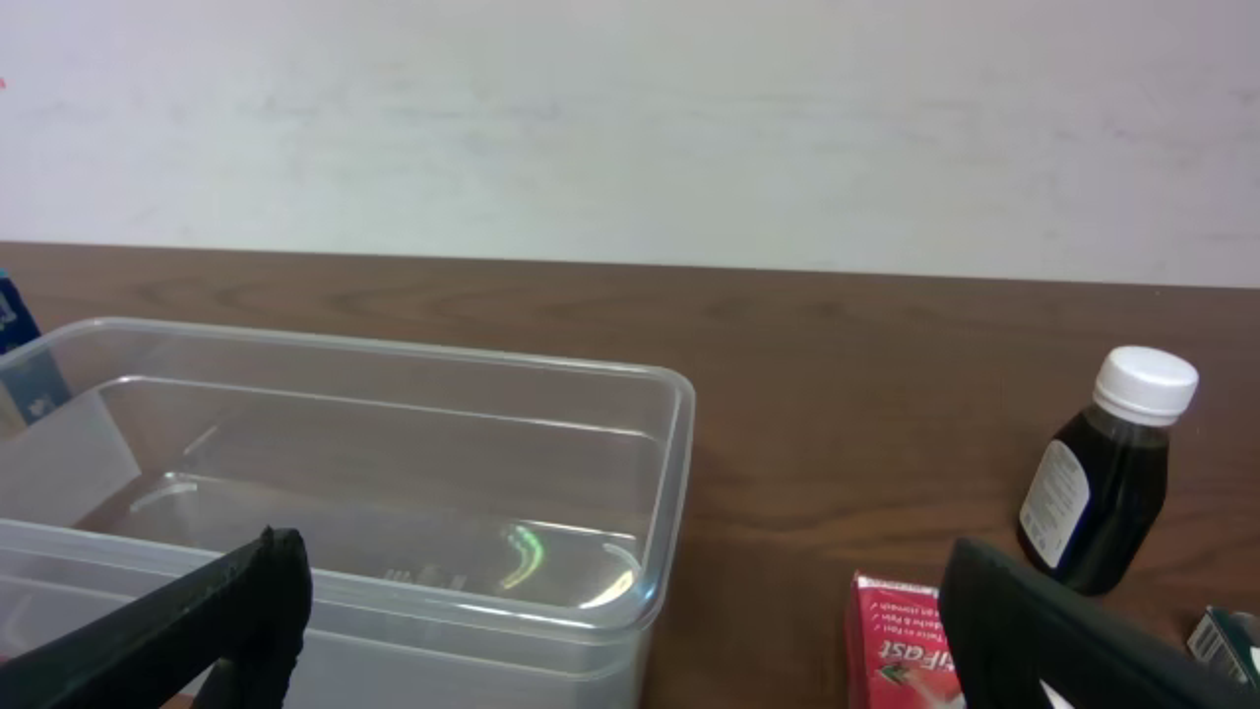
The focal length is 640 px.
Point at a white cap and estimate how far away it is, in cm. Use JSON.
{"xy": [1148, 381], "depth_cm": 24.5}
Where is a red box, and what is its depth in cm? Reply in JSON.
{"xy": [902, 678], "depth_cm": 22.2}
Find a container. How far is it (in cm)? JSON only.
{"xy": [469, 471], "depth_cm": 32.7}
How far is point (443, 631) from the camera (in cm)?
19.5
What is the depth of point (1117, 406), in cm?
25.4
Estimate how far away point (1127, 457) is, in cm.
25.7
